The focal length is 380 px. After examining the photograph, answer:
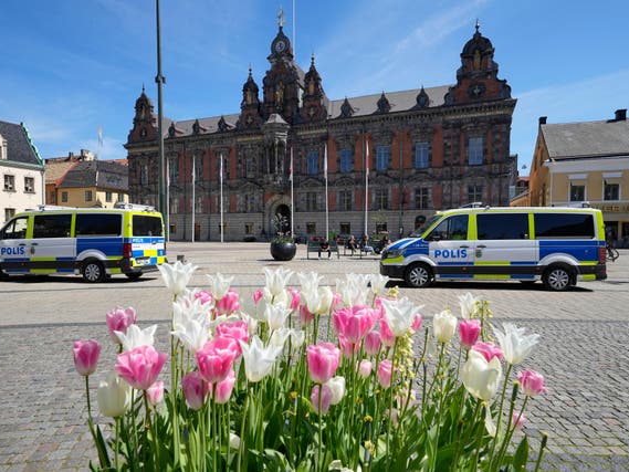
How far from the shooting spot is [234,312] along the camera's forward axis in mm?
2333

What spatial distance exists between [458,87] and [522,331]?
136 feet

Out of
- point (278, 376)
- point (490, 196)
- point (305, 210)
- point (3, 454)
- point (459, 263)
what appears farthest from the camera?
point (305, 210)

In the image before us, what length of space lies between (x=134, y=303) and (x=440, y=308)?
666 cm

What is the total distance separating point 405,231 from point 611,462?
37.6 m

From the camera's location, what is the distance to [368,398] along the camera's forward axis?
204 cm

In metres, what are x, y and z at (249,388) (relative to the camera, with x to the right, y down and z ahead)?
(-0.24, 0.55, 1.37)

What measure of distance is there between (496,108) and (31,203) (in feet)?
162

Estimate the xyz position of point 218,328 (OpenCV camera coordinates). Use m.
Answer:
(-0.40, 0.38, 1.54)

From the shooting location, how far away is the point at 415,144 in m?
39.6

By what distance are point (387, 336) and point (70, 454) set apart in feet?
8.75

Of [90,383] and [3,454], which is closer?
[3,454]

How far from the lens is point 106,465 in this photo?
1553mm

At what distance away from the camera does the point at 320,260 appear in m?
19.8

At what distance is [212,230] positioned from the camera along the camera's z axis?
47.8 metres

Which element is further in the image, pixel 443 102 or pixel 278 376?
pixel 443 102

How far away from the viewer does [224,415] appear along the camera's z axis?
1.76m

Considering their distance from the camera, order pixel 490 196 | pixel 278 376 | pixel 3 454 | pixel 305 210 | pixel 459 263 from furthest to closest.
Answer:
pixel 305 210 > pixel 490 196 > pixel 459 263 > pixel 3 454 > pixel 278 376

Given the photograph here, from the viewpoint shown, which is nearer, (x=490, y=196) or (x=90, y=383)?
(x=90, y=383)

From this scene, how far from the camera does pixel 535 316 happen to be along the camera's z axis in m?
7.41

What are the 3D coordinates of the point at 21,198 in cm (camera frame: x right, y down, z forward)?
(-3166, -407, 3988)

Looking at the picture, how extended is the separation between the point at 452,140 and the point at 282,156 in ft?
60.3

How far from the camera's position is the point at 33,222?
11.7 meters
